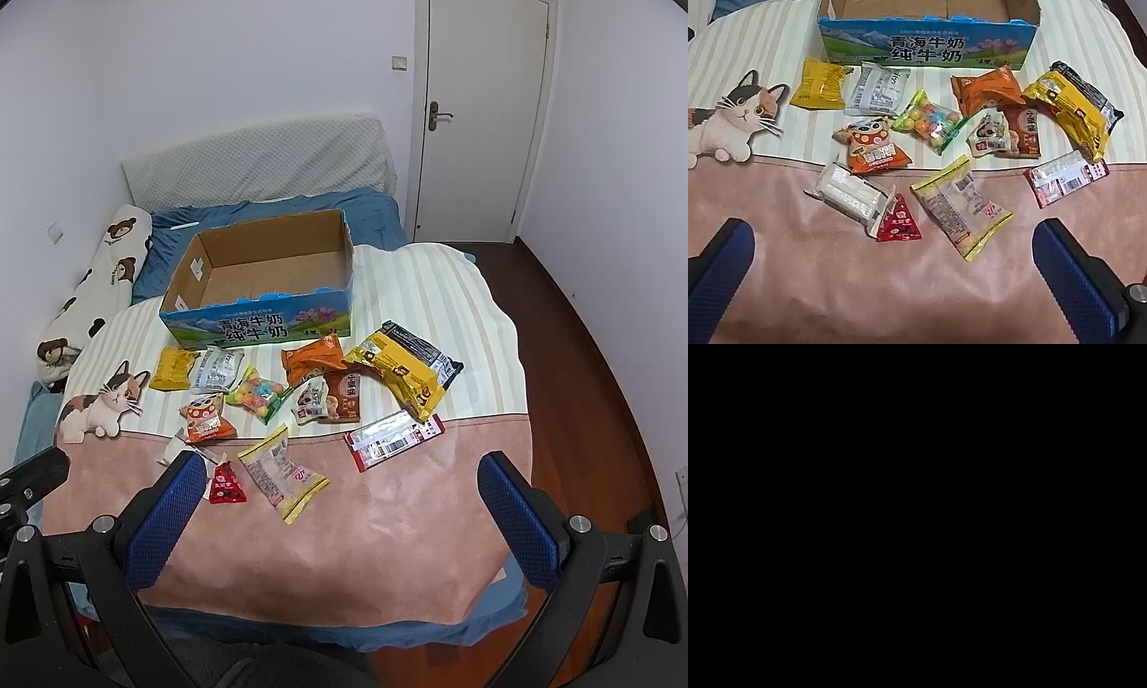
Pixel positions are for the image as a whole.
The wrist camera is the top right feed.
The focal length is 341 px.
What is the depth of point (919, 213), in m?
0.454
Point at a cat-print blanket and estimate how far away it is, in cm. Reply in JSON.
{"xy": [834, 288], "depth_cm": 40.6}
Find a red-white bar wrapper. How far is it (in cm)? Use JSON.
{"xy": [1065, 178], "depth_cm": 45.2}
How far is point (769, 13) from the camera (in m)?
0.606
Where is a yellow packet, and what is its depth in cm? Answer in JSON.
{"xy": [820, 91], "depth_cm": 51.2}
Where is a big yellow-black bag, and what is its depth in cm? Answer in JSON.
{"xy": [1074, 102], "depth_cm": 47.2}
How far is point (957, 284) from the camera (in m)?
0.407
